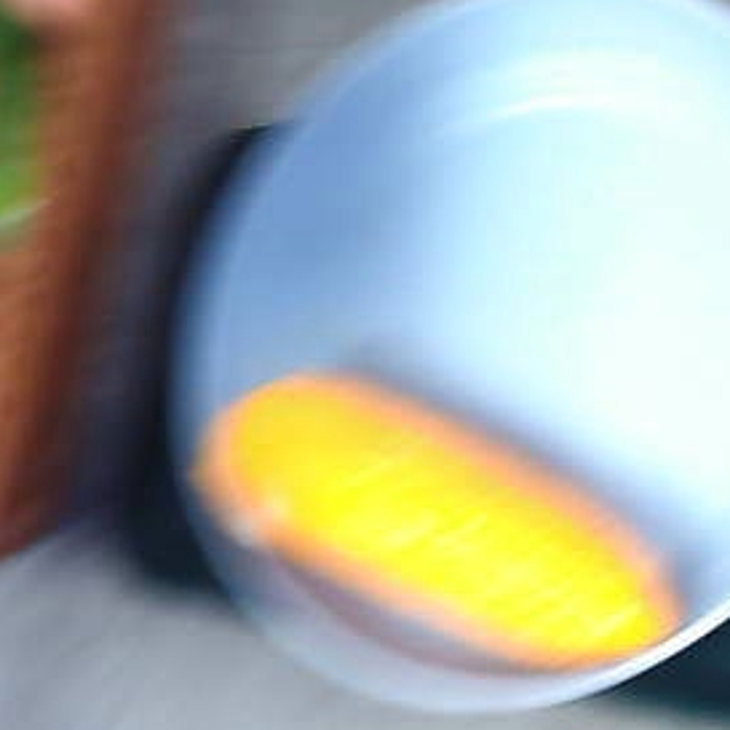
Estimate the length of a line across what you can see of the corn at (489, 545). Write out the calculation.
Real size ≈ 13.6 cm
Opposite edges: (217, 419), (673, 631)
Size in pixels = √((673 - 217)² + (631 - 419)²) = 503 px
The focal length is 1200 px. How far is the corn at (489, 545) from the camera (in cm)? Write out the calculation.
Distance = focal length × real size / size in pixels = 1200 × 13.6 / 503 = 32.4 cm
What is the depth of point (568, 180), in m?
0.351
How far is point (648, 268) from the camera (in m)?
0.334
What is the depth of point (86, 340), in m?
0.396
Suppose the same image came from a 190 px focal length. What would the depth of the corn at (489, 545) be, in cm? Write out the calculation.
Distance = focal length × real size / size in pixels = 190 × 13.6 / 503 = 5.1 cm
